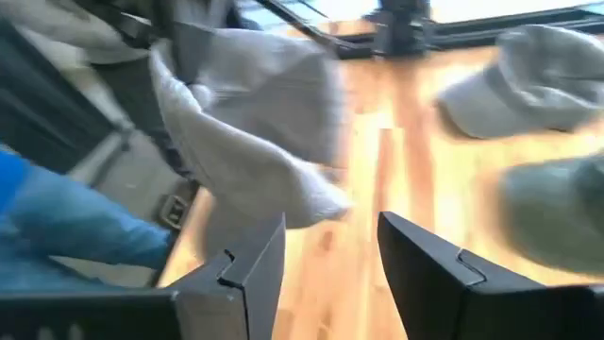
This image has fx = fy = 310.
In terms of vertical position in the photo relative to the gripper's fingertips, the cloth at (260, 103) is further up.
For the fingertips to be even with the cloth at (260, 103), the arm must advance 12.0 cm.
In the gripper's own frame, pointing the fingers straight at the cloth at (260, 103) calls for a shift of 4.4 cm to the left and 2.5 cm up.
